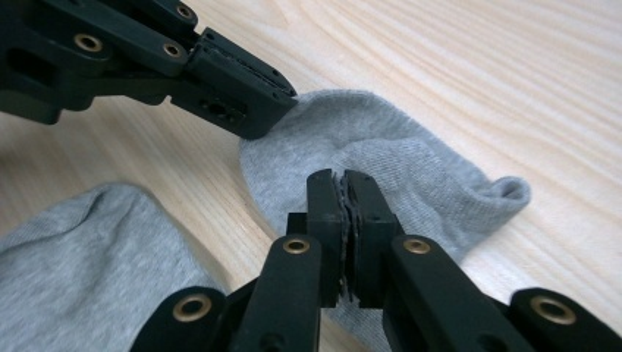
| the sock located at (396, 166) observed depth | 4.4 inches. |
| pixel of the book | Book not found. |
